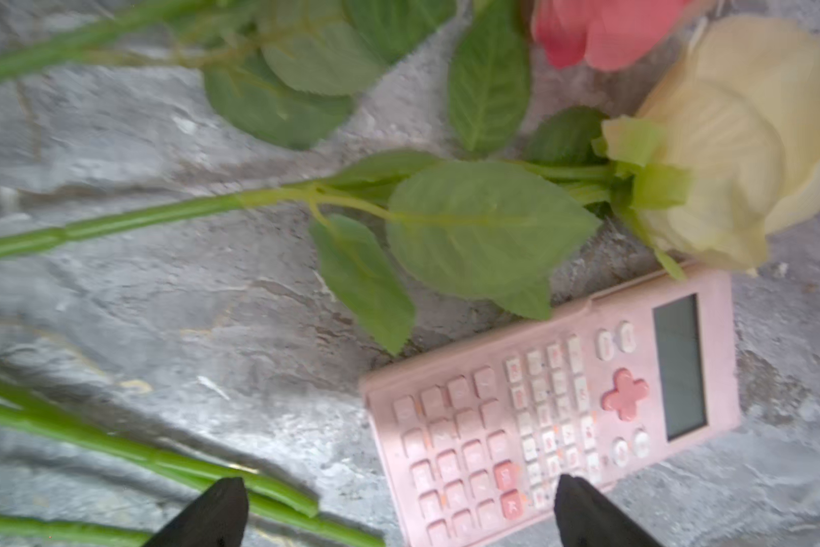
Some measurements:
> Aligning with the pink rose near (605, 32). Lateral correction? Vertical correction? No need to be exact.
64 mm right, 111 mm up
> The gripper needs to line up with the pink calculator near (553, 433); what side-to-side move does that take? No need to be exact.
64 mm right
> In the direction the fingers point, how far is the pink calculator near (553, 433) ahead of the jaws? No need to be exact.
46 mm
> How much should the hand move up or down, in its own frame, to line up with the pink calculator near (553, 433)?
26 mm down
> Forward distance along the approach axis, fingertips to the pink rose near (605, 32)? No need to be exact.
72 mm
